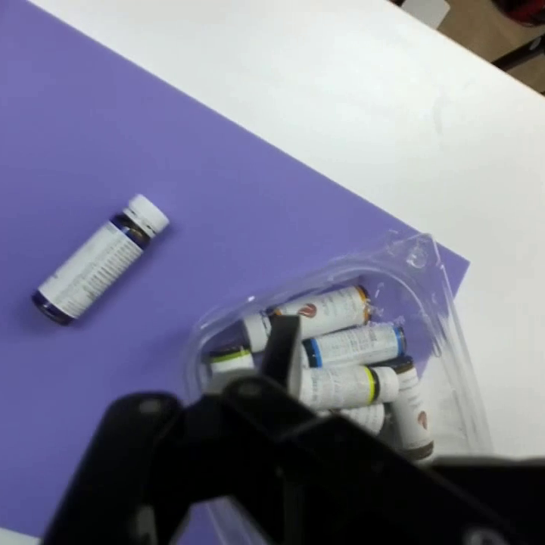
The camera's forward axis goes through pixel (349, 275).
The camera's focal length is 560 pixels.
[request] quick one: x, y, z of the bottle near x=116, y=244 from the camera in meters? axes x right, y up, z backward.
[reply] [-0.122, 0.016, -0.291]
